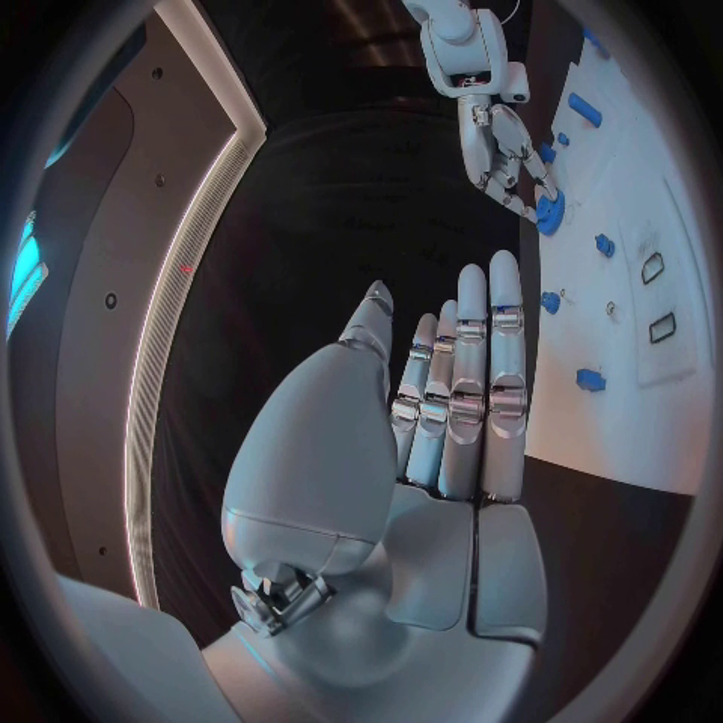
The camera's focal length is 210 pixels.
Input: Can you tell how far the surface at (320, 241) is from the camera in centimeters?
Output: 66.5 centimetres.
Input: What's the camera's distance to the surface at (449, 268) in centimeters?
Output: 52.8 centimetres.
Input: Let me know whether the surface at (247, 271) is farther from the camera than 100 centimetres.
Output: No.
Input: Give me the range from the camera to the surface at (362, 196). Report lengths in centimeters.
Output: 65.9 centimetres.
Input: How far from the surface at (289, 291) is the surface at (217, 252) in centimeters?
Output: 61.6 centimetres.
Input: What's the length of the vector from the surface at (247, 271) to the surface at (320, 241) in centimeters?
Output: 34.1 centimetres.
